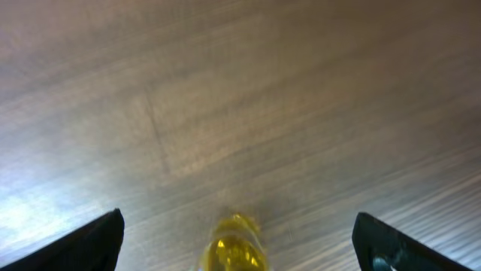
- In the image from the wrist camera, what shift lines the gripper up on the bottle? (in meters) Count right and up as positive.
= (-0.003, -0.120)
- how far away is the bottle from the camera in this shot
(in meters)
= 0.225
